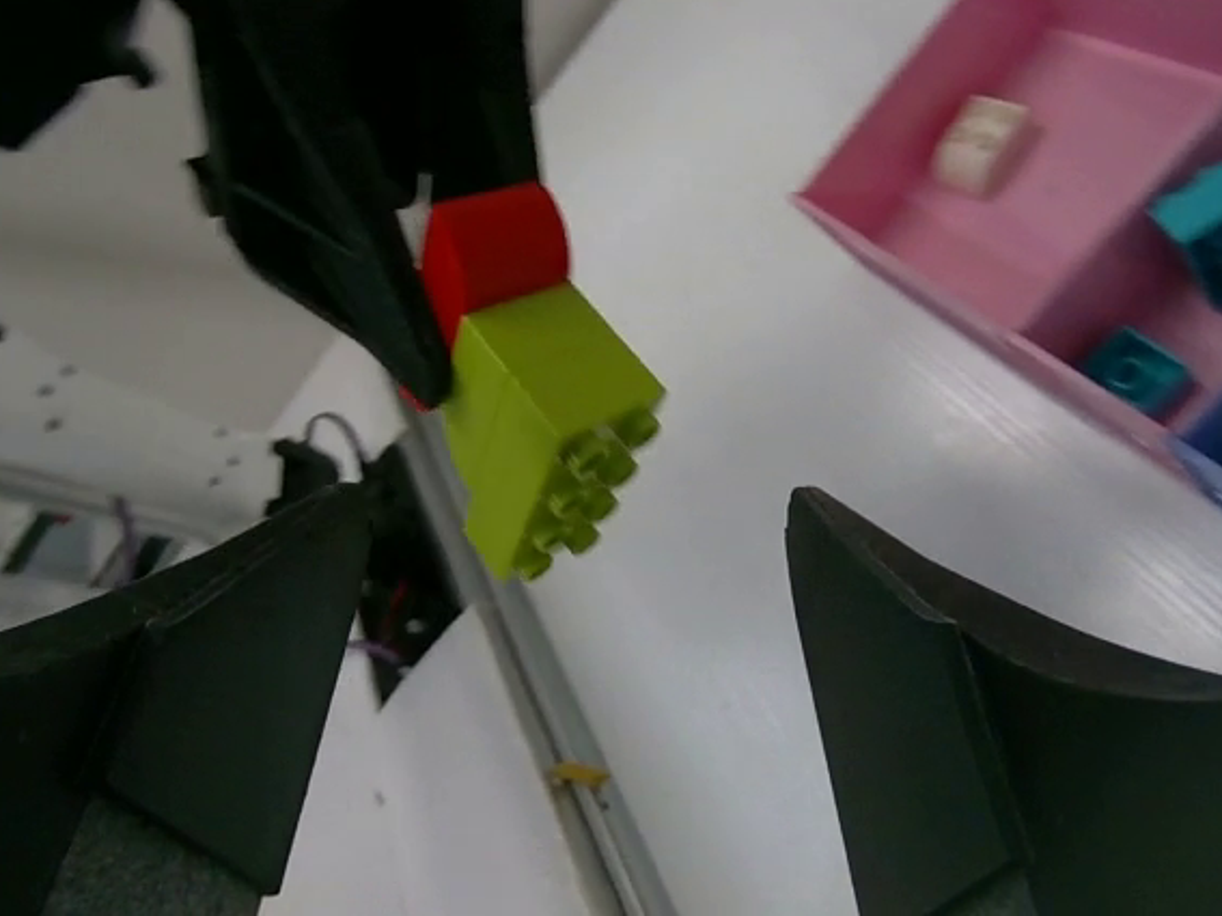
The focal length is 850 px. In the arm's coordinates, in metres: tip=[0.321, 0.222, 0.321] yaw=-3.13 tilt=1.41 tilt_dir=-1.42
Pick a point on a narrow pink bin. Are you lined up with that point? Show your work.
Narrow pink bin: pixel (1141, 70)
Spot straight below the gripper: (1059, 700)
Gap right in the image ≈ 0.109 m
Gap up in the image ≈ 0.292 m
Image right, in the arm's axes = (cos(yaw), sin(yaw)) = (cos(-3.13), sin(-3.13)) = (-1.000, -0.012)
Image up, in the arm's axes = (-sin(yaw), cos(yaw)) = (0.012, -1.000)
Move = gap right × image right + gap up × image up = 0.109 × (-1.000, -0.012) + 0.292 × (0.012, -1.000) = (-0.105, -0.293) m
Goal = tip + move = (0.321, 0.222) + (-0.105, -0.293) = (0.216, -0.071) m
Length of the move = √((-0.105)² + (-0.293)²) = 0.311 m
Lined up (within 0.02 m)? 0.311 ≥ 0.02, so no
